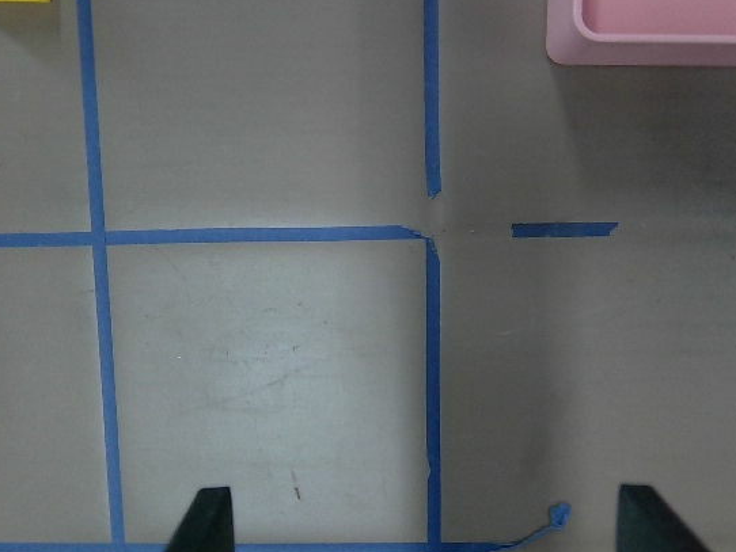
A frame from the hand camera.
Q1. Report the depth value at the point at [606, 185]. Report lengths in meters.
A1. I'd say 0.437 m.

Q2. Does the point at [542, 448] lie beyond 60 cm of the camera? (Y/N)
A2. N.

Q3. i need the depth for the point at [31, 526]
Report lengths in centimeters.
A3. About 48.9 cm from the camera.

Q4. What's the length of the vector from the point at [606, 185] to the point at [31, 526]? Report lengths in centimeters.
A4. It's about 49.9 cm.

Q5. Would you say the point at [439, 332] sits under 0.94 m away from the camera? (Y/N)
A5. Y.

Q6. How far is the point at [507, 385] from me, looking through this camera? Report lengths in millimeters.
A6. Close to 459 mm.

